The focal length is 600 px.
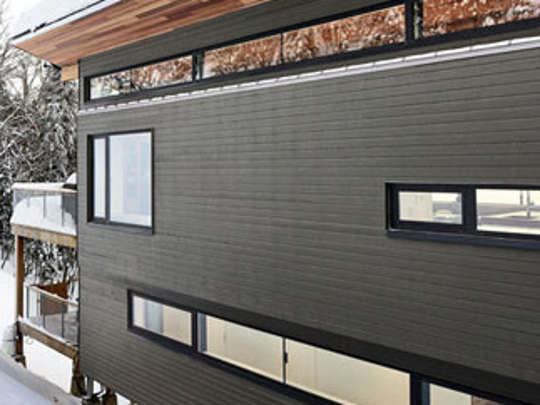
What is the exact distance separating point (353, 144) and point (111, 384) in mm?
5330

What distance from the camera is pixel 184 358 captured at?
24.6 feet

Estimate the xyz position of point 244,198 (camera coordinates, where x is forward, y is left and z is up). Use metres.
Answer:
(6.59, 0.32, 0.03)

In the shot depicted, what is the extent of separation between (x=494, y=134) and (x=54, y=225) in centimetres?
830

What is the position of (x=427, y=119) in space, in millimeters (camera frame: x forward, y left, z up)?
(5142, -1204, 650)

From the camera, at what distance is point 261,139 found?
6405 millimetres

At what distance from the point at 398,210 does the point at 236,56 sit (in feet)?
8.52

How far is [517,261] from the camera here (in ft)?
15.5

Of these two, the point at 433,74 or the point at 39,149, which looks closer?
the point at 433,74

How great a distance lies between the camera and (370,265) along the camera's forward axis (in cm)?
551

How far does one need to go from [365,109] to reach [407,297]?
166cm

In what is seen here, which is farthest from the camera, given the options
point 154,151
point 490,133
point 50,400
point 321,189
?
point 50,400

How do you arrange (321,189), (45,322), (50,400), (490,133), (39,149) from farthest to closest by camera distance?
1. (39,149)
2. (45,322)
3. (50,400)
4. (321,189)
5. (490,133)

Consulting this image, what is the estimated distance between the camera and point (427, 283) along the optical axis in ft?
16.9

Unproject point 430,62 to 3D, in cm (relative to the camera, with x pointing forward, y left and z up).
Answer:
(515, -123, 110)

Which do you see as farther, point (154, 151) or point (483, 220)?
point (154, 151)

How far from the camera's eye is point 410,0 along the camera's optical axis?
17.4 feet

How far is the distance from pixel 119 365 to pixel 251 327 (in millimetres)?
2851

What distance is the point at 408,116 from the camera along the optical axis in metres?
5.25

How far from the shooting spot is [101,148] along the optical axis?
885cm

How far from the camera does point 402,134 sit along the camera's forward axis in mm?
5296

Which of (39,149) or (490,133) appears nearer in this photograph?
(490,133)

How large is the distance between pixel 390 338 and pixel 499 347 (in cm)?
88
